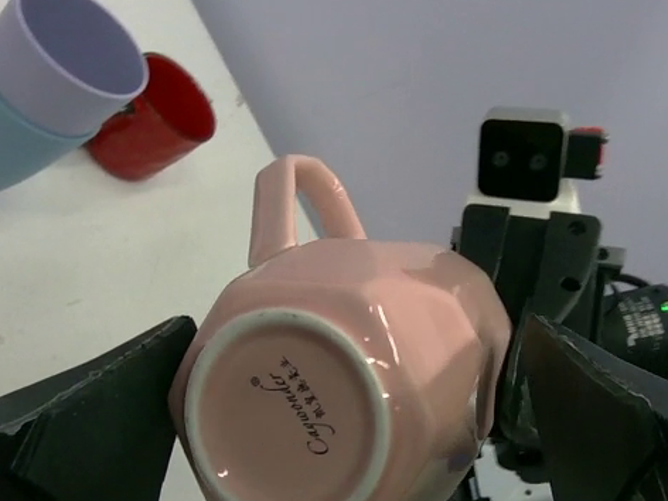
Tell me the distance from the viewpoint to the lavender tumbler @ (x=62, y=47). (in cm)
Answer:
37 centimeters
Tell me the distance from the viewpoint to the pale pink cup @ (x=348, y=396). (in cm)
Answer:
11 centimeters
Tell me the distance from the viewpoint to the red mug @ (x=157, y=121). (in cm)
Answer:
48 centimeters
Tell me the distance from the viewpoint to point (x=317, y=254). (in cm)
Answer:
13 centimeters
Tell me the distance from the viewpoint to point (x=133, y=440). (in cm)
Answer:
12 centimeters
Tell me the distance from the viewpoint to point (x=498, y=481). (in cm)
Answer:
48 centimeters
point (x=534, y=153) further from lens than point (x=438, y=354)
Answer:
yes
Depth of point (x=160, y=280) from the viewer, in cm?
Answer:
51 centimeters
